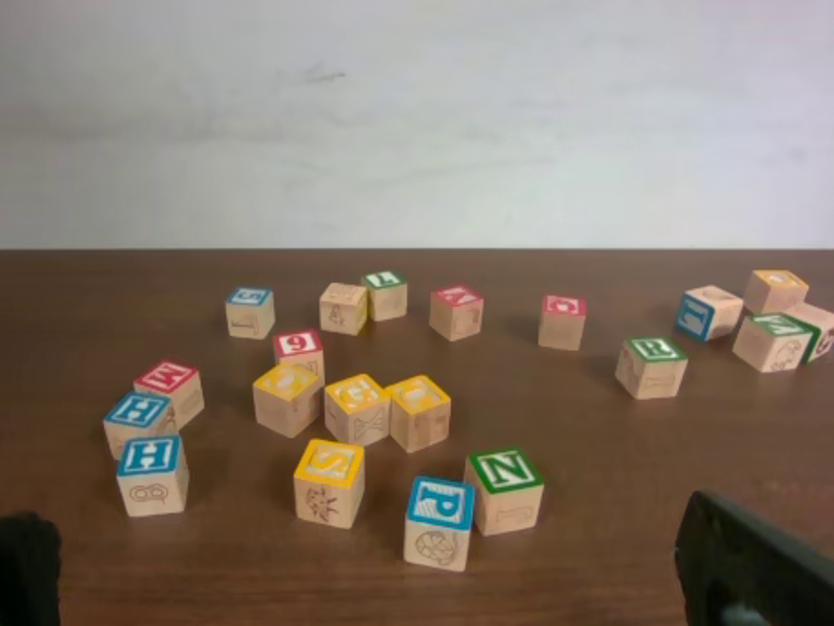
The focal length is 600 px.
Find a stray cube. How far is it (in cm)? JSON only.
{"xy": [440, 517], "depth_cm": 27.7}
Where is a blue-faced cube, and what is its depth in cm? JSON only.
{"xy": [152, 464], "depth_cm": 30.6}
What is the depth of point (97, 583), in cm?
28.1
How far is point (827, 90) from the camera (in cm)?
53.1
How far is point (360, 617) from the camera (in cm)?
26.5
